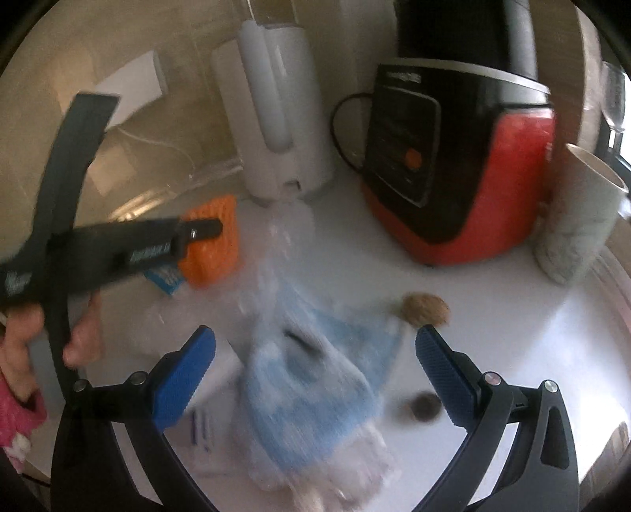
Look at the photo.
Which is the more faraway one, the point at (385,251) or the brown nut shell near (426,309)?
The point at (385,251).
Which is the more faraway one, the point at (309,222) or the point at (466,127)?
The point at (309,222).
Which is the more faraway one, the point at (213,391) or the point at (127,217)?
The point at (127,217).
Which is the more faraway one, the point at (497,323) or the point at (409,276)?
The point at (409,276).
